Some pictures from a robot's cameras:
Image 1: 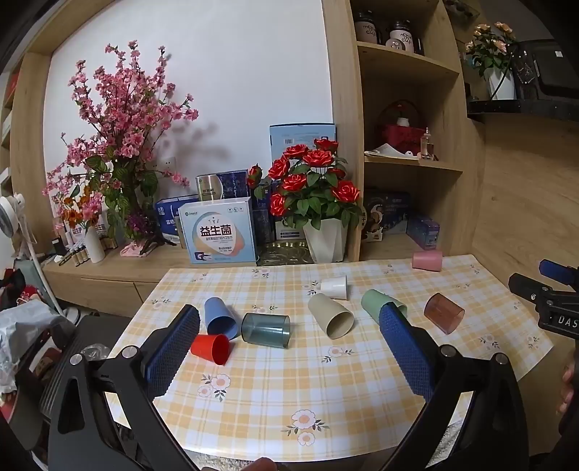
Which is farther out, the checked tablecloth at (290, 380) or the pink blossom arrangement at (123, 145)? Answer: The pink blossom arrangement
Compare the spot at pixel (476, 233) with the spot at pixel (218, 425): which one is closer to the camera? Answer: The spot at pixel (218, 425)
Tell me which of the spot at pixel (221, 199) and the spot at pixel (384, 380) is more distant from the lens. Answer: The spot at pixel (221, 199)
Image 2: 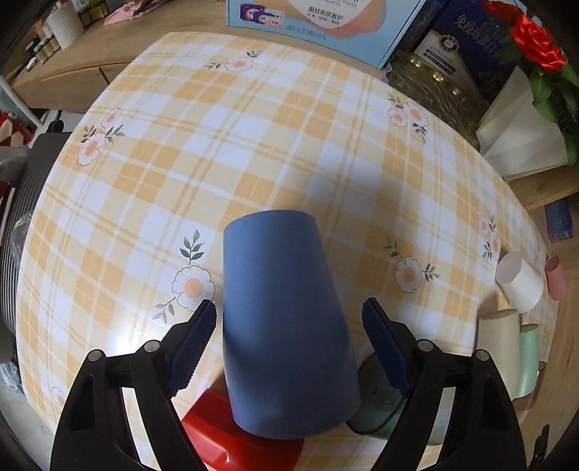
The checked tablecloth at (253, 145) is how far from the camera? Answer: Approximately 165 millimeters
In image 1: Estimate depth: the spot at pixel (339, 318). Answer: Approximately 480 millimeters
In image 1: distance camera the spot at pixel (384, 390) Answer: Approximately 311 millimeters
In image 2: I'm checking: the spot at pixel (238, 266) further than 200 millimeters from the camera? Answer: No
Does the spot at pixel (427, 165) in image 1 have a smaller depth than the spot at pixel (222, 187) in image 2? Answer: No
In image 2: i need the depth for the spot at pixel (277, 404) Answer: Approximately 62 millimeters
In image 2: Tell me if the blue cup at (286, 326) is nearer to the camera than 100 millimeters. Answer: Yes
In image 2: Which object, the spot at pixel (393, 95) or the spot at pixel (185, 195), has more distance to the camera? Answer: The spot at pixel (393, 95)
